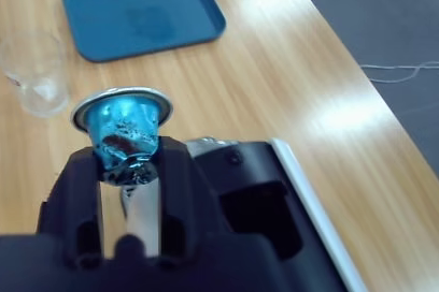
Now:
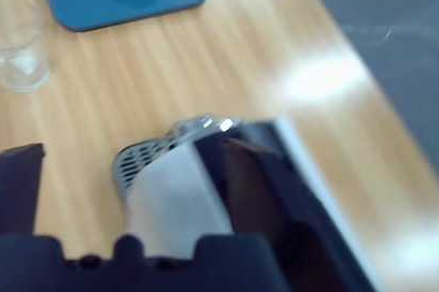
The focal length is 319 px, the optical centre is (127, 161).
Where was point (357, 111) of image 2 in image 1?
[379, 145]
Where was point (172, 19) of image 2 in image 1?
[188, 52]
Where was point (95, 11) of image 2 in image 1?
[114, 44]
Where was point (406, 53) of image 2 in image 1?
[437, 92]
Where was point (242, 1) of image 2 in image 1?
[258, 37]
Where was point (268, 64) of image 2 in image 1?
[284, 97]
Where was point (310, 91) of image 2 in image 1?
[328, 124]
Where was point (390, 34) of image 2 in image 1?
[419, 74]
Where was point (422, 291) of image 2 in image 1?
out of view
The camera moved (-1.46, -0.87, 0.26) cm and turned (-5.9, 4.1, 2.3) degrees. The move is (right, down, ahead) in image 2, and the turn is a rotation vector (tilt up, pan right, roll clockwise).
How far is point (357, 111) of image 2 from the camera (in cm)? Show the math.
Same point in image 1: (379, 145)
Lens distortion: small
Corrected for the turn = (379, 145) rotated by (5.9, -4.1, -2.3) degrees = (345, 104)
Shift in x = 345 − 357 = -12 px
Pixels from centre = 345 − 127 = 218 px
Depth = (focal length × move right − pixels from centre × move ahead) / shift = (319 × (-1.46) − 218 × 0.26) / (-12) = (-465.74 − 56.68) / (-12) = -522.42 / (-12) = 43.5 cm
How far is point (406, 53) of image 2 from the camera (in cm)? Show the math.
Same point in image 1: (437, 92)
Lens distortion: too large to triangulate
Depth ≈ 146.8 cm
